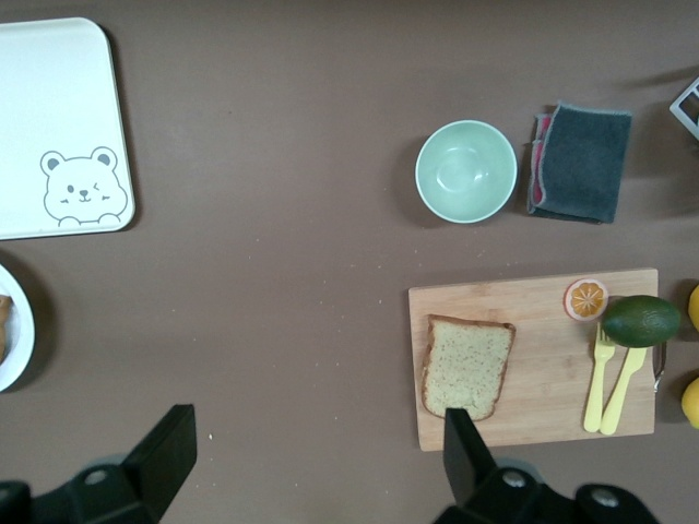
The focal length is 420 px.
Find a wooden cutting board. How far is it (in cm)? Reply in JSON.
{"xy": [540, 408], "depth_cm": 58.7}
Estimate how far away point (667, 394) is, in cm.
59.0
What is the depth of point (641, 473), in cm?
60.9
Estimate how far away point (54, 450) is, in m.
0.63
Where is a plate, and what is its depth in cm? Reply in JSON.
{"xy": [20, 322], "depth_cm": 58.5}
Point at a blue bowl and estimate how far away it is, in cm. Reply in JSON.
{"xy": [466, 163], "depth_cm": 53.6}
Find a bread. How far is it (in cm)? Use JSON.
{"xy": [466, 355], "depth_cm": 55.8}
